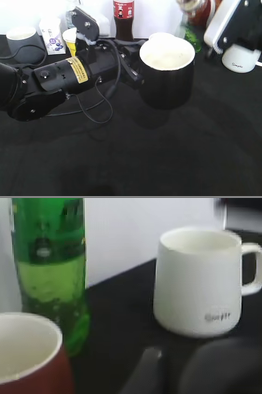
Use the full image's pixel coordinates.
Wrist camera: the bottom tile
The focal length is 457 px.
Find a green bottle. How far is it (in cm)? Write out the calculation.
Pixel: (46, 208)
Endpoints: (12, 216), (82, 212)
Size in the image = √((82 − 12)² + (216 − 212)²) = 70 px
Real size ≈ 5.6 cm
Depth = focal length × real size / size in the image = 457 × 5.6 / 70 = 36.6 cm
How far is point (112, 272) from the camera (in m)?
0.611
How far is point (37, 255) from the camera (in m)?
0.373
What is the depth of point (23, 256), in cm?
37.8
